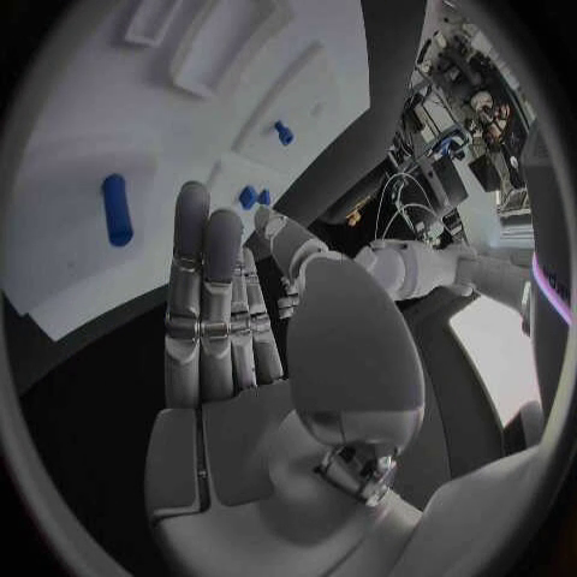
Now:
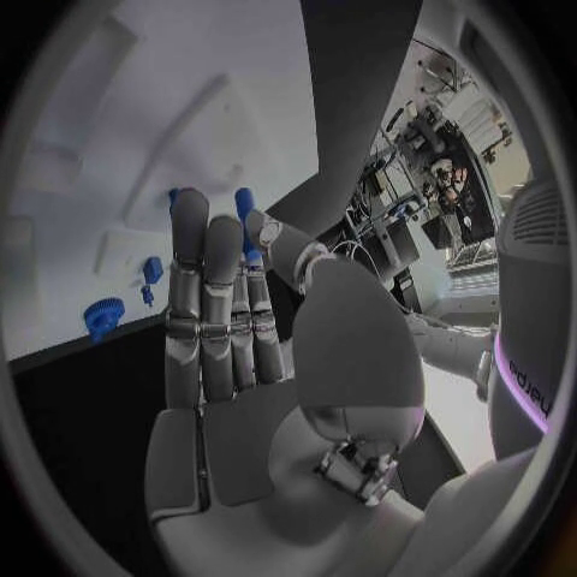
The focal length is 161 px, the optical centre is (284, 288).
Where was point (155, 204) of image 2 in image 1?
[264, 133]
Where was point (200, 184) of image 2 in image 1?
[294, 119]
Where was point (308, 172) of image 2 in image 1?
[362, 108]
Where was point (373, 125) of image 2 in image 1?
[409, 66]
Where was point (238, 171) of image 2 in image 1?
[319, 109]
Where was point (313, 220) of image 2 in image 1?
[363, 156]
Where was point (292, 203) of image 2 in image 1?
[349, 138]
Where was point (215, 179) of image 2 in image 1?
[304, 116]
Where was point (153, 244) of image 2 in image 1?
[250, 173]
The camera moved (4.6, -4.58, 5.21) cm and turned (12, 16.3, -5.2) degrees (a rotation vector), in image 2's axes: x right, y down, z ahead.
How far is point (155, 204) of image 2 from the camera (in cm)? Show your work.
Match in image 1: (264, 133)
Lens distortion: too large to triangulate
Depth by eye ≈ 9.2 cm
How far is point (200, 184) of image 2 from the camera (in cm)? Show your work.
Match in image 1: (294, 119)
Lens distortion: too large to triangulate
Depth by eye ≈ 10.7 cm
